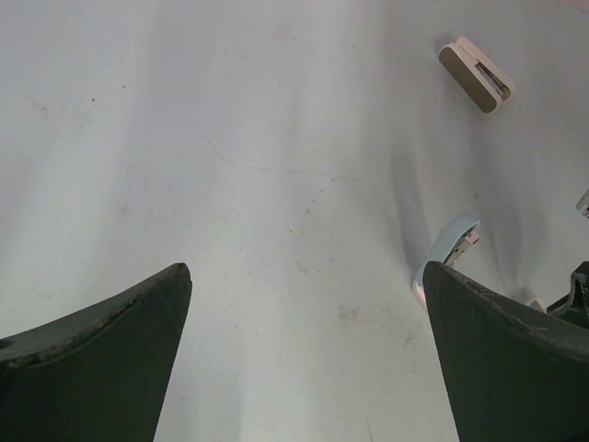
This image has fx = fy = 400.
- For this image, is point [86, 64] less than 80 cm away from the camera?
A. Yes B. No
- A
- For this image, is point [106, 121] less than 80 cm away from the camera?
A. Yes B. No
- A
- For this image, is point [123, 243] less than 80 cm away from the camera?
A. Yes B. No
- A
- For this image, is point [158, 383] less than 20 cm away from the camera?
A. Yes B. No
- A
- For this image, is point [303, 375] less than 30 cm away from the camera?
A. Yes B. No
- B
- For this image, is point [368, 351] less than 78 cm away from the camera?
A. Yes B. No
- A
